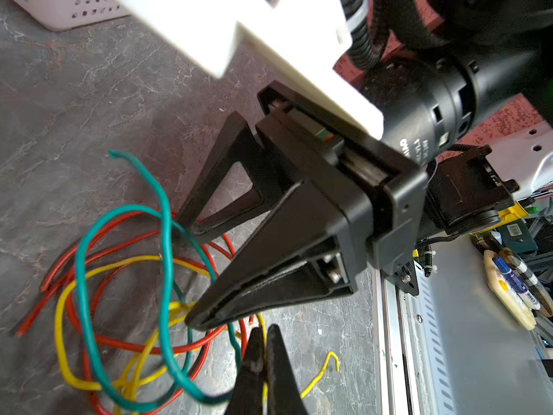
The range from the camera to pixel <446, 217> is 11.9 inches.
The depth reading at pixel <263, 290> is 4.4 inches.
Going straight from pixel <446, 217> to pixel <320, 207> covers 11.8 inches.
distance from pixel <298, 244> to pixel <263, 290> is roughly 1.8 inches
